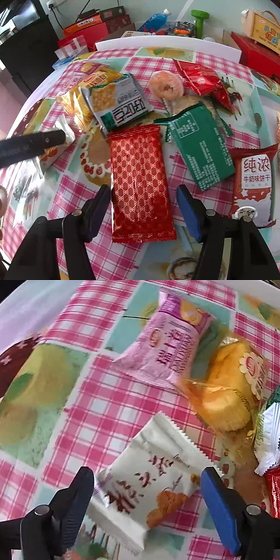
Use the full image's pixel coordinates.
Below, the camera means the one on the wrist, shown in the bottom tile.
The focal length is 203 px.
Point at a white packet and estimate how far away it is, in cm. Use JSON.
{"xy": [147, 482], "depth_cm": 12.5}
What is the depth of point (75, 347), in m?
0.179
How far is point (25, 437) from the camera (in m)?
0.149
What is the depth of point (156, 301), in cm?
20.2
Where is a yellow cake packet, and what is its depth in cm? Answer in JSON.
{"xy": [232, 387], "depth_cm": 12.0}
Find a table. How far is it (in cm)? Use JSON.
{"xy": [94, 396], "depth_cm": 16.6}
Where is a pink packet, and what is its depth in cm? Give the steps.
Pixel: (167, 341)
Edge pixels: (142, 331), (193, 360)
Apparent size = √((193 − 142)² + (360 − 331)²) = 59 px
Physical size ≈ 4.7 cm
Distance from the camera = focal length × physical size ÷ apparent size = 203 × 4.7 ÷ 59 = 16.2 cm
